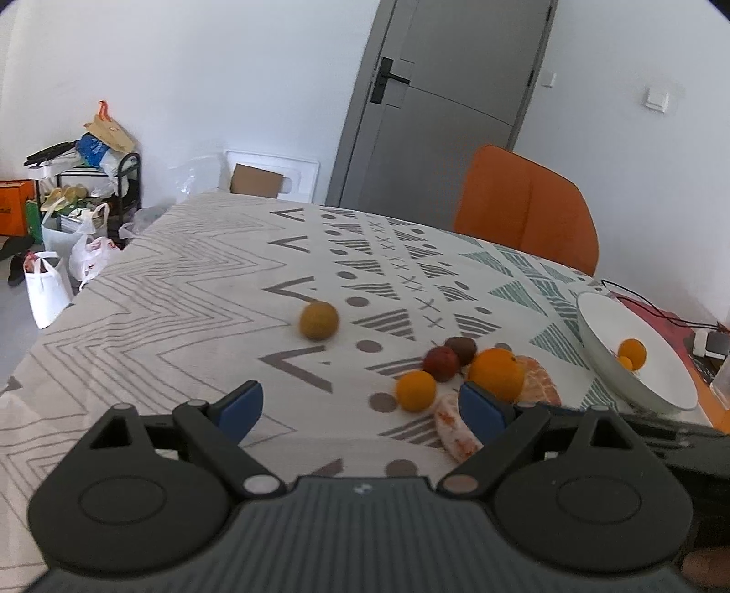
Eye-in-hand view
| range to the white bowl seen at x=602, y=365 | 0.27 m |
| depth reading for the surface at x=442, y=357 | 0.22 m |
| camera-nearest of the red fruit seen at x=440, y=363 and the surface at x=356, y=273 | The red fruit seen at x=440, y=363 |
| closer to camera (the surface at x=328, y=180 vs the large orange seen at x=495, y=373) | The large orange seen at x=495, y=373 |
